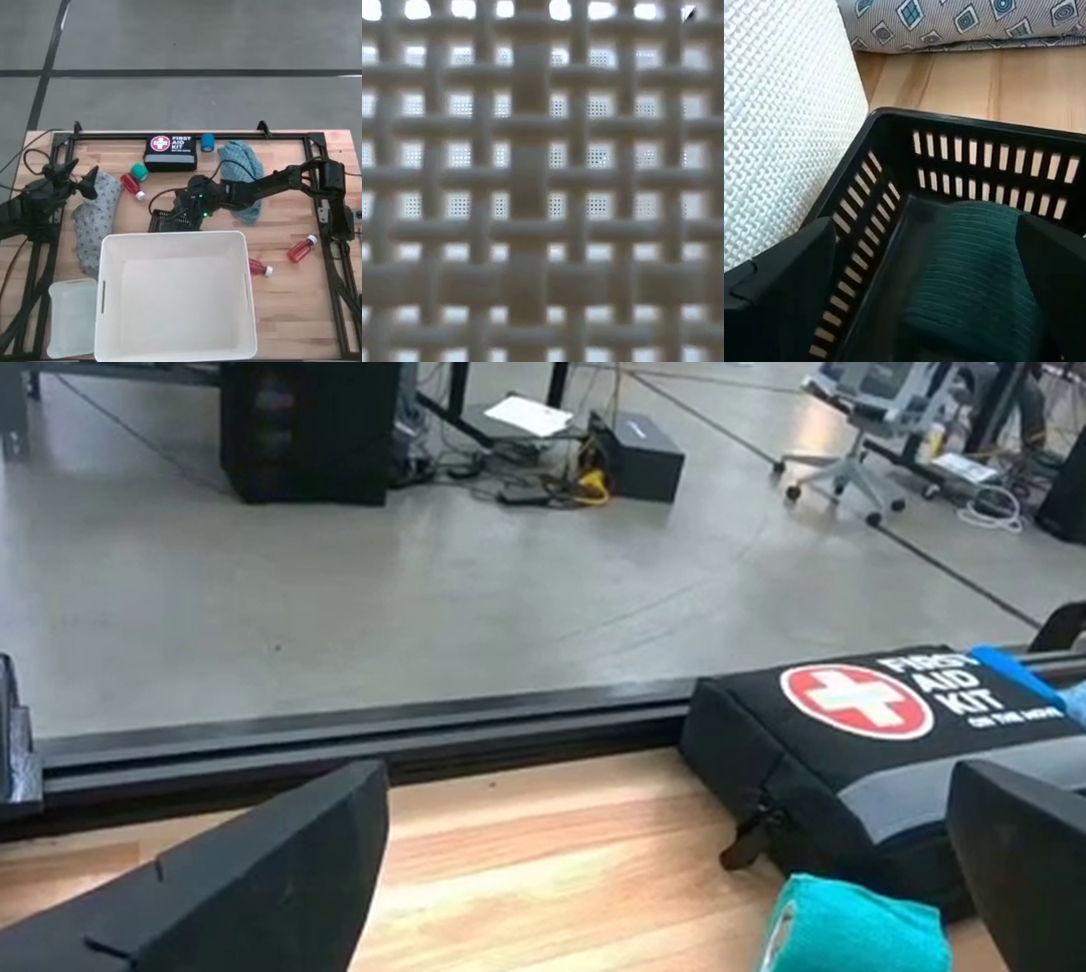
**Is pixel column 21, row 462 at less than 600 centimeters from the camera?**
Yes.

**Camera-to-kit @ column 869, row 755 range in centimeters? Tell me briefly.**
It's roughly 31 centimeters from the lens.

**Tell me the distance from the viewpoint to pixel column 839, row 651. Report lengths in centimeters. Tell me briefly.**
Its depth is about 246 centimeters.

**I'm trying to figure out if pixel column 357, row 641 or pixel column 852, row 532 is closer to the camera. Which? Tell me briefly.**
That would be pixel column 357, row 641.

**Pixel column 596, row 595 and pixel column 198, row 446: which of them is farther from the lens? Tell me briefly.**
It's pixel column 198, row 446.

